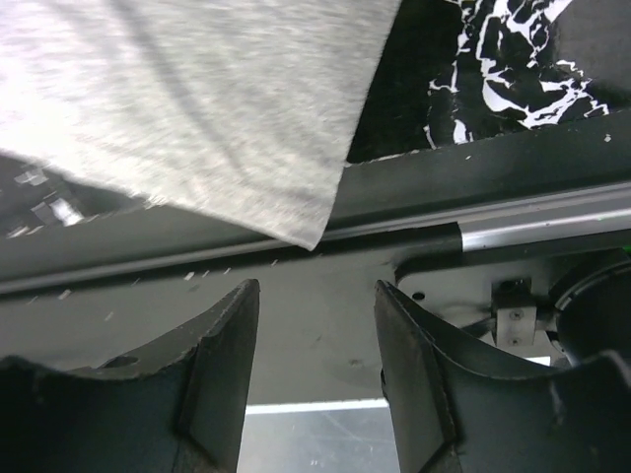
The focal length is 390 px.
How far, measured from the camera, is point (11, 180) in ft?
0.60

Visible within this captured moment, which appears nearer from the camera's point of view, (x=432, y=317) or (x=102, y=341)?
(x=432, y=317)

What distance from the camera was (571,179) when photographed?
0.560ft

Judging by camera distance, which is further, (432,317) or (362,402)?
(362,402)

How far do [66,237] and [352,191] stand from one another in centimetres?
15.2

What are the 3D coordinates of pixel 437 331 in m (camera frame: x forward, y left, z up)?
(0.095, -0.029, -0.022)

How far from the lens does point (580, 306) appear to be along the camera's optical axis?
161 millimetres

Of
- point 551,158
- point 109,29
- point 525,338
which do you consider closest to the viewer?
point 109,29

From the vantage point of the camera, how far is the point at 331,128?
152 mm

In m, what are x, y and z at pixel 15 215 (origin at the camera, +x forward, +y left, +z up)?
(0.195, 0.156, 0.013)

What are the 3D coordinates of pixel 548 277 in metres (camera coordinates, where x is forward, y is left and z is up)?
(0.170, -0.102, -0.016)

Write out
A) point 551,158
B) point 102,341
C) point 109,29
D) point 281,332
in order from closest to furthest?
1. point 109,29
2. point 551,158
3. point 281,332
4. point 102,341

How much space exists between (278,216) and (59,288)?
149 millimetres

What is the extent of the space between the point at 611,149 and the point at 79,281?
0.28m

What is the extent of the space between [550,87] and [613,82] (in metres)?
0.02

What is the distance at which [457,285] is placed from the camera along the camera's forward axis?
17.8 centimetres

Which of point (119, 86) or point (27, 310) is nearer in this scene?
point (119, 86)

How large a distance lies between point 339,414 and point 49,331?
199 millimetres

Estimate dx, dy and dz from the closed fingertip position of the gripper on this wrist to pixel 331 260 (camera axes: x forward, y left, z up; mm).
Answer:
(42, -8, 10)

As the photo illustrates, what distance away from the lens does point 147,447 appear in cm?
6.0

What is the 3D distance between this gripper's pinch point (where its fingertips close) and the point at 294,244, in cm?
5.0

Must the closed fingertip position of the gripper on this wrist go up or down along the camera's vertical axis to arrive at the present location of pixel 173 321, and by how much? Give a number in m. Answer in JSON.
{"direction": "down", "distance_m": 0.029}

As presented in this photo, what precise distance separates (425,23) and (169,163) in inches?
4.52

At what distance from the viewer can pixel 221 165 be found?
16.6cm

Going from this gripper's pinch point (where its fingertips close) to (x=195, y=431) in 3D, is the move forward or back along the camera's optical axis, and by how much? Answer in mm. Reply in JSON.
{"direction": "back", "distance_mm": 73}

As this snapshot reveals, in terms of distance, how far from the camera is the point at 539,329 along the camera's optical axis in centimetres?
18.9

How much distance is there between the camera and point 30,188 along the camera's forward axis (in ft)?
0.61
